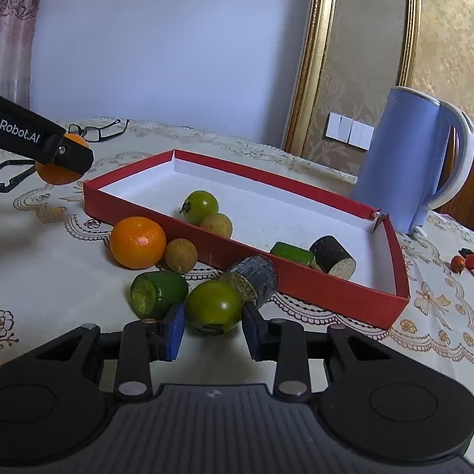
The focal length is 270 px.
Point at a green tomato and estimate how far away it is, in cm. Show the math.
Position in the image: (198, 204)
Edges: (184, 216), (213, 196)
Size in the image = √((213 - 184)² + (216 - 196)²) = 35 px
True size ≈ 3.4 cm
Depth = focal length · true size / size in the image = 270 · 3.4 / 35 = 26.2 cm
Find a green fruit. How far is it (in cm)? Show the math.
Position in the image: (213, 305)
Edges: (191, 291), (236, 324)
Size in the image = √((236 - 191)² + (324 - 291)²) = 56 px
True size ≈ 2.9 cm
Depth = focal length · true size / size in the image = 270 · 2.9 / 56 = 14.0 cm
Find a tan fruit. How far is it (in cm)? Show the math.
Position in the image: (180, 255)
Edges: (166, 248), (196, 263)
Size in the image = √((196 - 166)² + (263 - 248)²) = 34 px
True size ≈ 2.5 cm
Depth = focal length · true size / size in the image = 270 · 2.5 / 34 = 19.9 cm
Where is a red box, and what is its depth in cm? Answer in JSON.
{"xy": [379, 308], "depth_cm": 17.6}
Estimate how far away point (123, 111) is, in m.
0.990
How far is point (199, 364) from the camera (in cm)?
14.5
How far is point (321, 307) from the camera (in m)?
0.199
